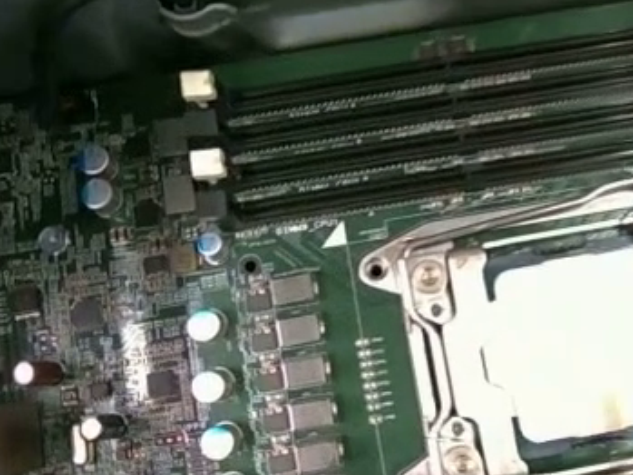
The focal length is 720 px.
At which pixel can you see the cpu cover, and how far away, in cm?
[441,354], 17.6 cm

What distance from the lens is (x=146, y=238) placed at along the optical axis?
0.194 meters

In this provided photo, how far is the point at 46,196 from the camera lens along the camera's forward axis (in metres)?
0.199

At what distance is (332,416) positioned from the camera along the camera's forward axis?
0.176 m

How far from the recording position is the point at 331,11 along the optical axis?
191 millimetres

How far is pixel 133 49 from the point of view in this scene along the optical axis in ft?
0.632

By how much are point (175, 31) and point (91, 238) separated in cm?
5.8

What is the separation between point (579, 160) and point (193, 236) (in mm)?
103

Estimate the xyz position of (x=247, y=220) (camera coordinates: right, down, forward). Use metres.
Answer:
(-0.017, -0.004, 0.187)

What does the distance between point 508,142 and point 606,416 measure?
0.074 m

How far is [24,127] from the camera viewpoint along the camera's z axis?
204mm

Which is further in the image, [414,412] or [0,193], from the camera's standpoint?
[0,193]

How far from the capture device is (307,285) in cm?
18.1

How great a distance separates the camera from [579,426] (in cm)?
16.6

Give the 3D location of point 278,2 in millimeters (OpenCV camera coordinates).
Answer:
(-9, -59, 184)

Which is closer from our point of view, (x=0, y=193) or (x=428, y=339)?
(x=428, y=339)

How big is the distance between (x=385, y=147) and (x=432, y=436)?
0.244ft
